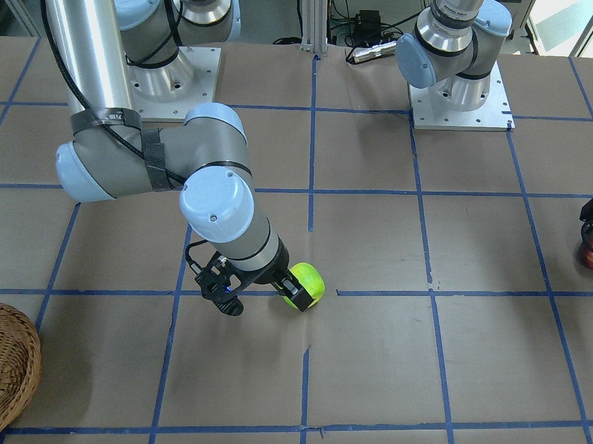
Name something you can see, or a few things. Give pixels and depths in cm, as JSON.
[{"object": "aluminium frame post", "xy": [313, 15], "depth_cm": 109.9}]
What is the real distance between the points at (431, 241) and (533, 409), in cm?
36.0
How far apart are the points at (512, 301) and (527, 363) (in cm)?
12.2
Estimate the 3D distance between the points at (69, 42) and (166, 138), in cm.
15.2
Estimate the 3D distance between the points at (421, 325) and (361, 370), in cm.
14.3
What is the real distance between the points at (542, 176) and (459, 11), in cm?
43.6
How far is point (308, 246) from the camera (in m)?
0.903
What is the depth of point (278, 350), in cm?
79.7
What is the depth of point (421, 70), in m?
0.900
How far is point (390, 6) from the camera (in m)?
2.368
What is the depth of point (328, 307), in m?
0.838
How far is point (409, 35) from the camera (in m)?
0.889
